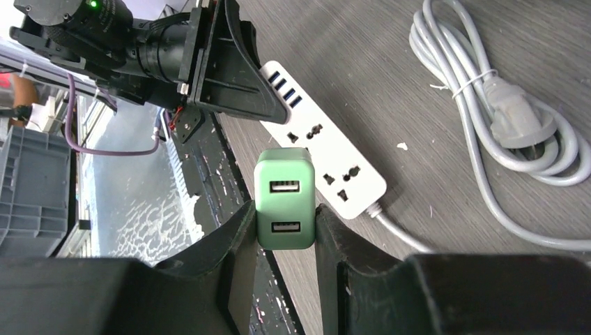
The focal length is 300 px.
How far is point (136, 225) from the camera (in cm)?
59.7
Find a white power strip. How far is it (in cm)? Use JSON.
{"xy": [350, 181], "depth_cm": 26.1}
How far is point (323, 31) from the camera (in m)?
0.37
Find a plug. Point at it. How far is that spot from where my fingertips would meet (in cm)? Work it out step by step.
Where the fingertips would meet: at (285, 208), depth ≈ 14.9 cm
Plug: at (284, 170), depth ≈ 12.4 cm
Ahead = object depth − fingertip depth = 12.4 − 14.9 = -2.5 cm
Right of the fingertips ≈ 0.0 cm
Down from the fingertips ≈ -1.8 cm
Total distance = √(ahead² + right² + down²) = √((-2.5)² + 0.0² + (-1.8)²) = 3.1 cm
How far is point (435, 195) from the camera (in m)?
0.25
